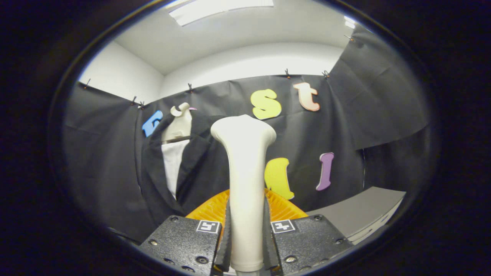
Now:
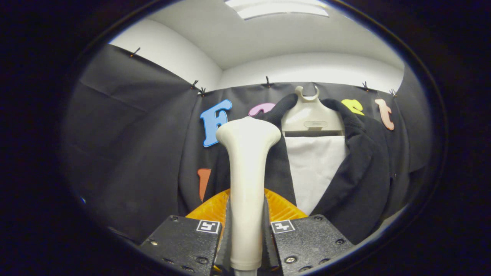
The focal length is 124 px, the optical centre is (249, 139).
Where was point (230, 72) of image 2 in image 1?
[169, 77]
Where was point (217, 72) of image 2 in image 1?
[158, 79]
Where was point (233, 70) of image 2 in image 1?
[171, 75]
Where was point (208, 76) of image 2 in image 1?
[149, 86]
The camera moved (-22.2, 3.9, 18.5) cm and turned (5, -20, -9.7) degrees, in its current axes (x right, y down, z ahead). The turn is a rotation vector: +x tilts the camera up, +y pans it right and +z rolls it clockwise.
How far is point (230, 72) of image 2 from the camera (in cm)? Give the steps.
In image 1: (169, 77)
Lens distortion: too large to triangulate
Depth ≈ 162.0 cm
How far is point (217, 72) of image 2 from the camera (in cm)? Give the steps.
In image 1: (158, 79)
Lens distortion: too large to triangulate
Depth ≈ 168.1 cm
